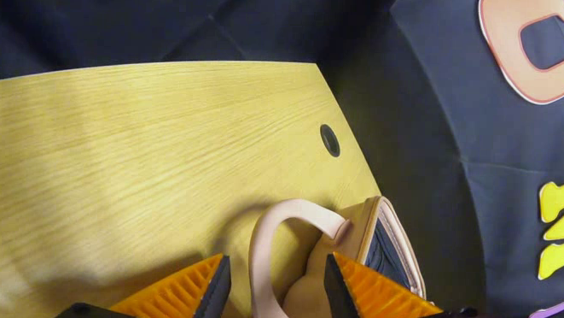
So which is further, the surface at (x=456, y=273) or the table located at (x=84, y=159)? surface at (x=456, y=273)
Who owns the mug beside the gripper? The photo doesn't show who owns the mug.
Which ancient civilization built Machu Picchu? The Inca
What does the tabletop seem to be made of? Wood or wood-look laminate
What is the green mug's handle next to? The mug is pinkish-beige, not green; its handle is by the gripper fingers
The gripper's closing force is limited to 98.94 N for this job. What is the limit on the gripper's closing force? 98.94 N
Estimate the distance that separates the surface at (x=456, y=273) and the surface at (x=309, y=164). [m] 0.517
